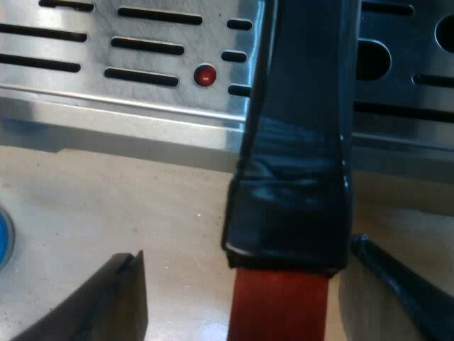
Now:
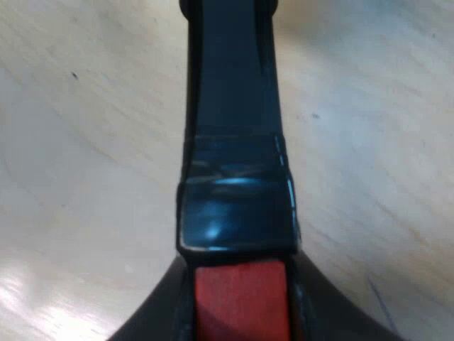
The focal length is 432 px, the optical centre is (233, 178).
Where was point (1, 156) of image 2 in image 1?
out of view
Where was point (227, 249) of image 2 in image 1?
moved
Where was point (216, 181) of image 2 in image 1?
moved
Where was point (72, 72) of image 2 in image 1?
out of view
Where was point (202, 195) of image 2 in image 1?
moved
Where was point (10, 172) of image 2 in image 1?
out of view
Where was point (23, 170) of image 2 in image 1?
out of view
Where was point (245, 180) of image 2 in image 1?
moved
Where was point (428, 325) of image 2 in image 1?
out of view
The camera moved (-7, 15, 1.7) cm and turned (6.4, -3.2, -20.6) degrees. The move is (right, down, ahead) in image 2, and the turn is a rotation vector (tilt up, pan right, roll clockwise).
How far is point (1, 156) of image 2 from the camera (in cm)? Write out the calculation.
In image 1: out of view, so can't triangulate
Depth ~ 21.8 cm
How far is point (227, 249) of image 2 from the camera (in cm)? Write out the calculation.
In image 1: it moved, so can't triangulate
Depth ~ 8.9 cm
